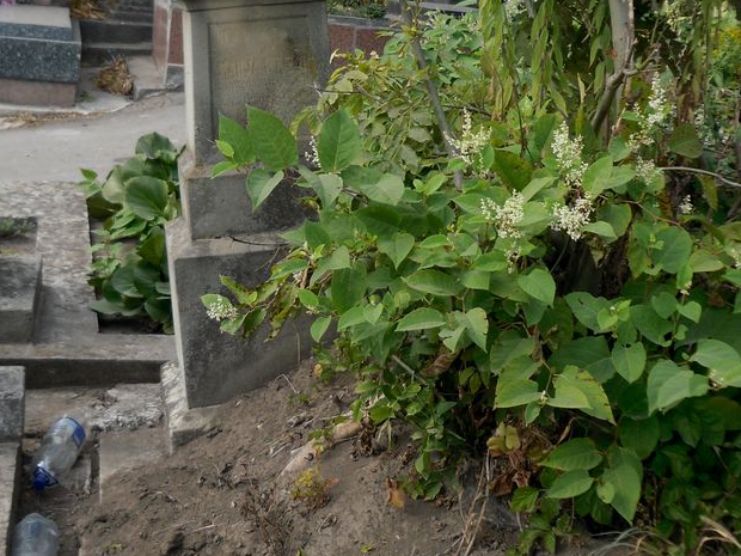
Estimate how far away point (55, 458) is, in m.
4.230
